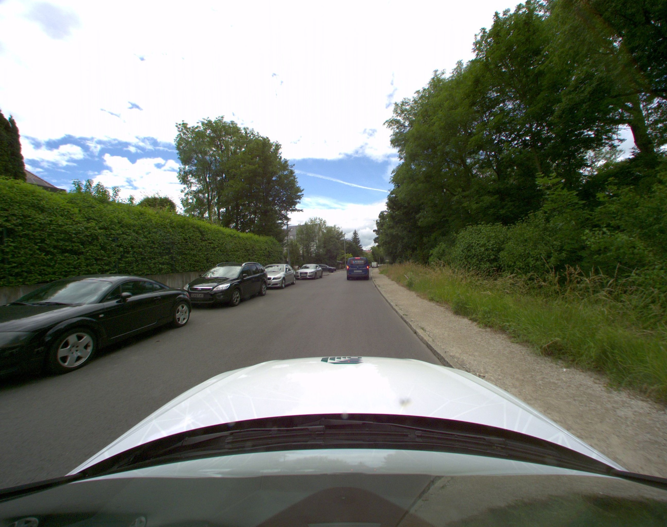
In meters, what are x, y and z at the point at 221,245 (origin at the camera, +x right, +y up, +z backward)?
(-6.68, 0.94, -14.28)

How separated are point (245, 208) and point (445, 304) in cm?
2117

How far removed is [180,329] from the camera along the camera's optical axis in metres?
5.83

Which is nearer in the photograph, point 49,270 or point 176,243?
point 49,270

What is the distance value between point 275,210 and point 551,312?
23.5m

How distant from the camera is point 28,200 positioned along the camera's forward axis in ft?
20.1

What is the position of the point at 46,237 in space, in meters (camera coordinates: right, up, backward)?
(-7.17, 0.60, -6.14)

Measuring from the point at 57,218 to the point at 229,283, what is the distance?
4.54m

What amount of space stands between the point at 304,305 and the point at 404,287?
6096 mm

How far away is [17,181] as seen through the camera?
6152 millimetres

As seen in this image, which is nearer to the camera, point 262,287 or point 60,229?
point 60,229

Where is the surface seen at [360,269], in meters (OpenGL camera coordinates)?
(1.78, -0.61, -20.09)

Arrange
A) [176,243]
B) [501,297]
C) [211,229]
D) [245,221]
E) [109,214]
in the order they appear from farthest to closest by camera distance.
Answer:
[245,221], [211,229], [176,243], [109,214], [501,297]

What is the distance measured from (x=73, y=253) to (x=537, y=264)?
40.3 ft

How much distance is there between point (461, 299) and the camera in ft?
21.5

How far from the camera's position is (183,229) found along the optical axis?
1154 cm

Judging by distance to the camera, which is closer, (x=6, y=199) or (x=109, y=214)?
(x=6, y=199)

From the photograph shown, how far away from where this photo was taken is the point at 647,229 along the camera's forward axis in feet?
13.2

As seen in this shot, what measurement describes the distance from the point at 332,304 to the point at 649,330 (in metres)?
7.16

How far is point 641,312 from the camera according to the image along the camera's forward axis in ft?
13.9

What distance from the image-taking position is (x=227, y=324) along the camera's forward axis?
6.30 m

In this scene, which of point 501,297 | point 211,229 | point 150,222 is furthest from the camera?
point 211,229

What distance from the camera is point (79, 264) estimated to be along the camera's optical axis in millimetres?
6847
